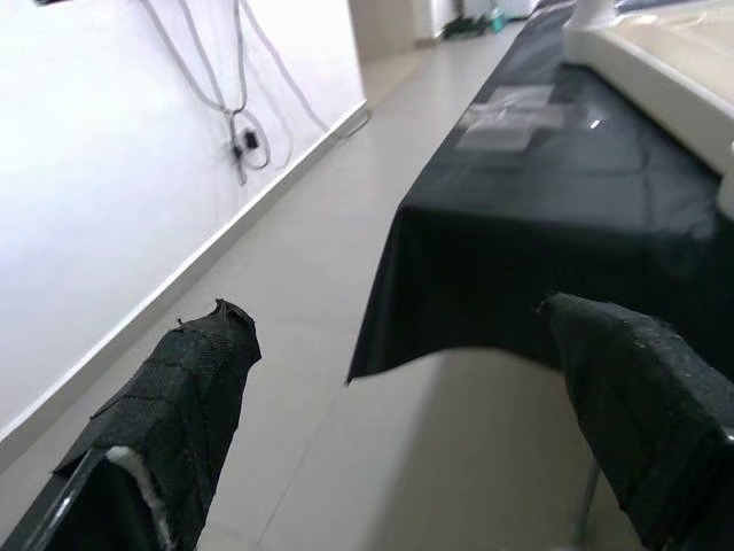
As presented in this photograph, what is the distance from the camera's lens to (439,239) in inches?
11.76

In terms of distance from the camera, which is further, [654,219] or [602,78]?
[602,78]

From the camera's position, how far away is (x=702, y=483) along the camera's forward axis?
2.41 inches

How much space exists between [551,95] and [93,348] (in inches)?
49.64

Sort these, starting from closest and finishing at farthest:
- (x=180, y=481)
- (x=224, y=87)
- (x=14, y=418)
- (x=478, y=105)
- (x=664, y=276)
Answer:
(x=180, y=481) → (x=664, y=276) → (x=478, y=105) → (x=14, y=418) → (x=224, y=87)

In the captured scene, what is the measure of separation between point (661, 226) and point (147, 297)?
1380mm

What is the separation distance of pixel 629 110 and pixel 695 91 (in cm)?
7.1

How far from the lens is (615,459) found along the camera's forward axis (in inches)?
3.09

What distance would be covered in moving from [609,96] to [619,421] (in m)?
0.41

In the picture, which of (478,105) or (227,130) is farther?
(227,130)

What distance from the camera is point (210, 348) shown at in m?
0.08

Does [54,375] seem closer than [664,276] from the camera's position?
No

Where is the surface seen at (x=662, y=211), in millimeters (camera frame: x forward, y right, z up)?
(263, 163, 36)

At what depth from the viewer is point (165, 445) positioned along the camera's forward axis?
0.211ft

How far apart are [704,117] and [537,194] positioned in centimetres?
11.8

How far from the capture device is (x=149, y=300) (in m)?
1.37

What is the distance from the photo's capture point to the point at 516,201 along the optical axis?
295mm

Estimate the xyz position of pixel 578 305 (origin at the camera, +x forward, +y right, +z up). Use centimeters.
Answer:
(9.3, 4.1, -0.6)

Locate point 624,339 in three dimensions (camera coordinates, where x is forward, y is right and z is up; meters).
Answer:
(0.076, 0.041, -0.010)

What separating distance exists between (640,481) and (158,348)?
8.2 cm

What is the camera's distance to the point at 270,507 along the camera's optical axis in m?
0.88

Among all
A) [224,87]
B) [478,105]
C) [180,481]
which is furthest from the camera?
[224,87]

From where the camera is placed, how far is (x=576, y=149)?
13.30 inches
